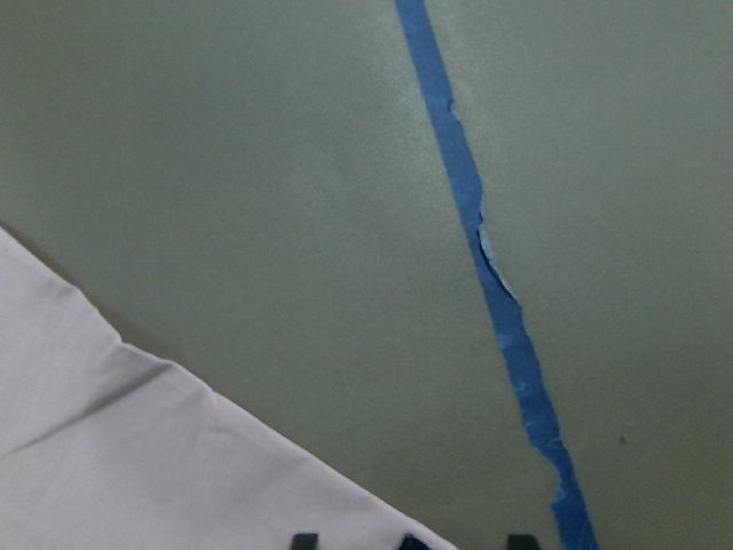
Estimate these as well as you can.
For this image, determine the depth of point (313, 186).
18.4 cm
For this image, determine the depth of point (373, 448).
16.6 cm
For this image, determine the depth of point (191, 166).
19.1 cm
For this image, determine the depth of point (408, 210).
17.8 cm
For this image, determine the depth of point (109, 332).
18.3 cm
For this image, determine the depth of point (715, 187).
16.7 cm
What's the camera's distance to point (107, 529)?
17.1 cm
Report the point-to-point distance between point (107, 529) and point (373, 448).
9.1 cm
